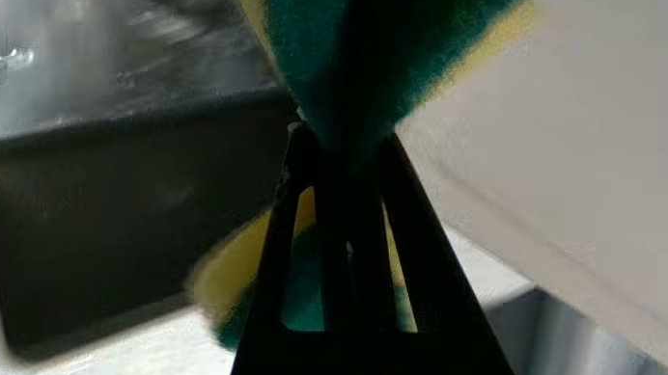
### Check: the spot at (37, 109) nearer than 40 cm to camera? Return JSON.
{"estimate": true}

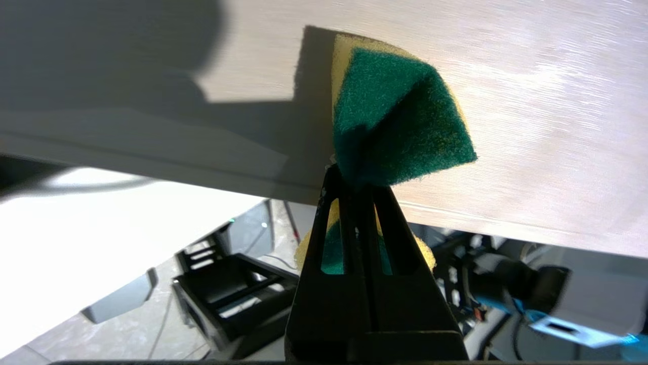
### Check: the spot at (152, 201) nearer than 30 cm to camera? Return JSON.
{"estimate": true}

